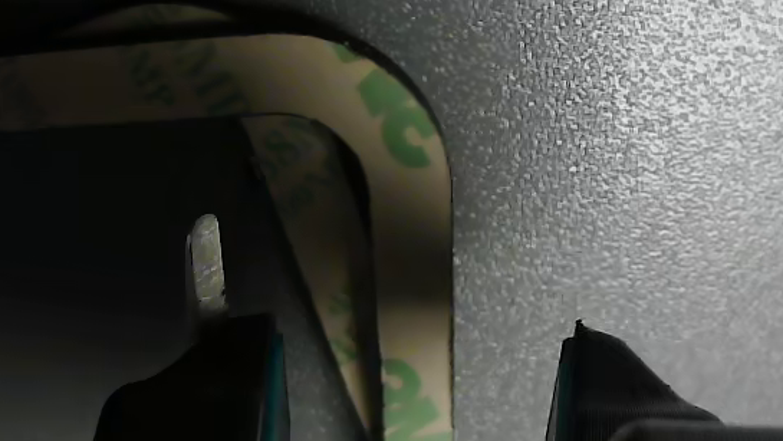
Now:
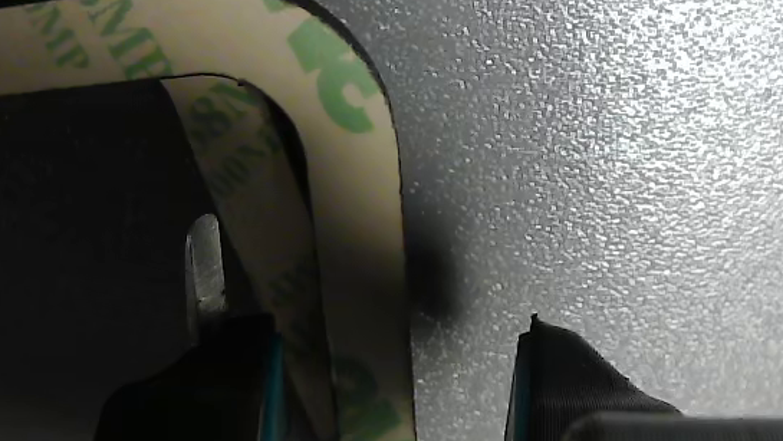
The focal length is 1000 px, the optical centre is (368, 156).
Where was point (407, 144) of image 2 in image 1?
[455, 172]
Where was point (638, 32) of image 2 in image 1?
[665, 80]
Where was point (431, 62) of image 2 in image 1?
[480, 102]
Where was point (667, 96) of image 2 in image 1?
[688, 137]
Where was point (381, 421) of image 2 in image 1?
[422, 416]
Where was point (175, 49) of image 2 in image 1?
[255, 92]
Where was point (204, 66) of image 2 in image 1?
[279, 108]
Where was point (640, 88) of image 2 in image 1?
[664, 129]
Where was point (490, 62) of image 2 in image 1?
[532, 104]
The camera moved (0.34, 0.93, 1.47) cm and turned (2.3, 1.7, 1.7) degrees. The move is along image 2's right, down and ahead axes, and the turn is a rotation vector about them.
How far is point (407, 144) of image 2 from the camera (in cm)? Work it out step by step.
Same point in image 1: (455, 172)
Lens distortion: small
With the camera's turn undone = (455, 172) rotated by (-2.3, -1.7, -1.7) degrees = (426, 210)
Parallax in y = 210 - 144 = 66 px
Pixels from centre = 210 - 156 = 54 px
Depth = (focal length * move down - pixels from centre * move ahead) / parallax = (1000 * 0.93 - 54 * 1.47) / 66 = (930 - 79.38) / 66 = 850.62 / 66 = 12.9 cm
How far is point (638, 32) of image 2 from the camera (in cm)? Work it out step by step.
Same point in image 1: (665, 80)
Lens distortion: too large to triangulate
Depth by eye ≈ 12.4 cm
